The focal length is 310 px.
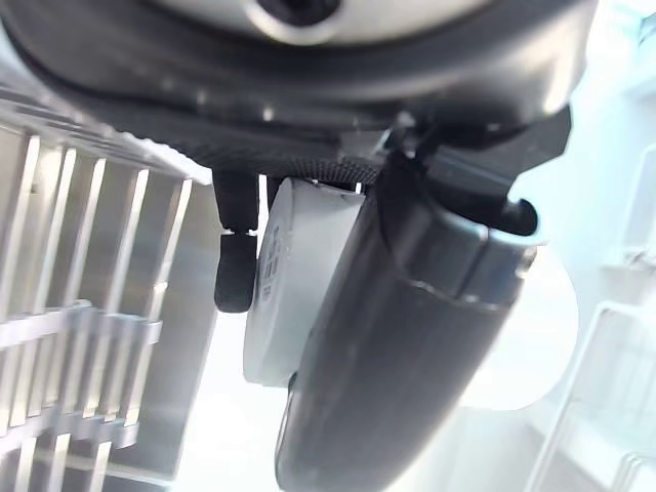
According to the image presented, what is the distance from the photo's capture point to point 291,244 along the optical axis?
90 millimetres

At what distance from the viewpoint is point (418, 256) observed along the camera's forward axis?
0.055m

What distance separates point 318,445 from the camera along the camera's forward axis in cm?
7.6

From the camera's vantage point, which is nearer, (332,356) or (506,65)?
(506,65)

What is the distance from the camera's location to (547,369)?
10.7cm

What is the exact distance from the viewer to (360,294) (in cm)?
6.2

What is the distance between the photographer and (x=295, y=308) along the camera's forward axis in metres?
0.089

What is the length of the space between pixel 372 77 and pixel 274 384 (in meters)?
0.087

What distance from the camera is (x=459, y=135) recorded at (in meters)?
0.054

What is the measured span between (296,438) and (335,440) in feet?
0.039

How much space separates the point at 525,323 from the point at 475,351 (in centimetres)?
5.4

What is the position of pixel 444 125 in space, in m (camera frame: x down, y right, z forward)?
(-0.023, 0.018, 0.053)

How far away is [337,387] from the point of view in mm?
69

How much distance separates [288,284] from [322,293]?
1.0cm

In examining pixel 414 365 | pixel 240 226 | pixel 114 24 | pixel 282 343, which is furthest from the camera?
pixel 240 226

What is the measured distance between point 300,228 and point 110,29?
0.059m

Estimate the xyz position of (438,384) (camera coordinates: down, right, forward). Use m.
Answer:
(0.027, 0.020, 0.065)

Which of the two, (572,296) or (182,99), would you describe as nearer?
(182,99)

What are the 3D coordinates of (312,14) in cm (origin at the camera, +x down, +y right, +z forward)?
(-3.2, -0.4, 4.1)

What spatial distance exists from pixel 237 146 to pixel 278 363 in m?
0.062

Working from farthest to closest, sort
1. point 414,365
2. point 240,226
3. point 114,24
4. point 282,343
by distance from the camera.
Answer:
point 240,226
point 282,343
point 414,365
point 114,24

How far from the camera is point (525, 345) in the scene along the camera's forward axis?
0.344 feet

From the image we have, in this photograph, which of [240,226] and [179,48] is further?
[240,226]
